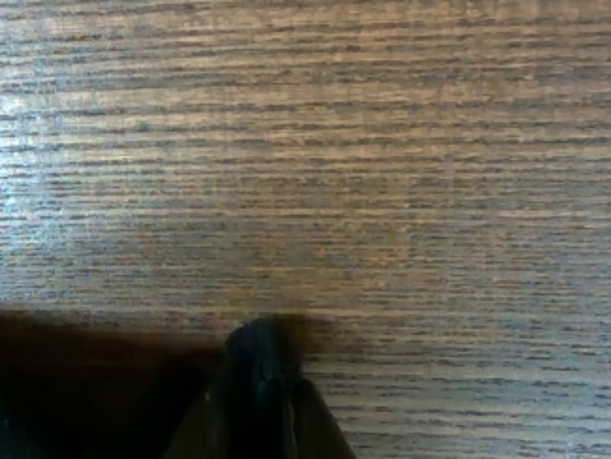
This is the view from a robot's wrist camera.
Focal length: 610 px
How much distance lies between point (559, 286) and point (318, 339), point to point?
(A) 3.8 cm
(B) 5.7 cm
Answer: A
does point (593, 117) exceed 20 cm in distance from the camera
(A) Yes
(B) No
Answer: B
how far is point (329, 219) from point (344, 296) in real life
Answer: 1.3 cm
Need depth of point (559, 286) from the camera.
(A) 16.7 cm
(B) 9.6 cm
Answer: B
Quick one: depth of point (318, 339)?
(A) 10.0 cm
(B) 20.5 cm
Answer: A
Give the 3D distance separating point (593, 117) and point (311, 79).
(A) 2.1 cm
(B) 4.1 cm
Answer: B
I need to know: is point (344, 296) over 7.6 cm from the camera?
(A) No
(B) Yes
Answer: B
